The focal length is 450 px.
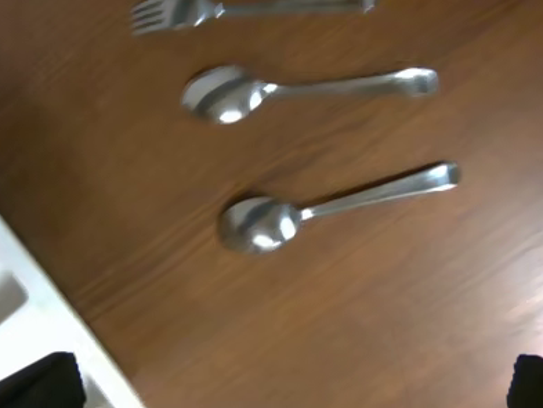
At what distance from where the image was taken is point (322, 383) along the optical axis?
34.5cm

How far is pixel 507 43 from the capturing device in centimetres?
32.6

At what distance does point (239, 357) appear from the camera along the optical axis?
350 mm

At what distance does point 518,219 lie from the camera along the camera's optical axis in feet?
1.08

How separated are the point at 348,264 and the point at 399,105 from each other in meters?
0.13

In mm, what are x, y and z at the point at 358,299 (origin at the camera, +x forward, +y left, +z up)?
(340, -67, -73)

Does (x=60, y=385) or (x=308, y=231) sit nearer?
(x=60, y=385)

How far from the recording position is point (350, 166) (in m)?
0.34

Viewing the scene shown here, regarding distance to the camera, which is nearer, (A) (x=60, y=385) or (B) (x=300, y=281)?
(A) (x=60, y=385)

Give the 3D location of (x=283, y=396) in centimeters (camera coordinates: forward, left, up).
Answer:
(34.7, -1.0, -15.0)

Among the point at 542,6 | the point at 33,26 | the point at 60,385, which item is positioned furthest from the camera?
the point at 33,26

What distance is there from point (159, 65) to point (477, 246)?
279mm

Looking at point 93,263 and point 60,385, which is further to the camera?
point 93,263

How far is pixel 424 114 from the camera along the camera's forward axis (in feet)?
1.09

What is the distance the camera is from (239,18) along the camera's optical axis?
342mm

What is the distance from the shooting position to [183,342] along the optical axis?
353 millimetres

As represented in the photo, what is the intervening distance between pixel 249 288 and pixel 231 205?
2.58 inches

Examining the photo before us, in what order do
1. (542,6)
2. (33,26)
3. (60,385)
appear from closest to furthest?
(60,385)
(542,6)
(33,26)

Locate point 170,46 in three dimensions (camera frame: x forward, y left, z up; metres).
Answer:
(0.347, 0.077, 0.120)

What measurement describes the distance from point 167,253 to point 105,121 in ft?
0.37

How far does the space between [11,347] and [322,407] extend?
0.25 m

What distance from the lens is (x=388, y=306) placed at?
0.34 metres

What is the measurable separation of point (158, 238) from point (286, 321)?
119 mm
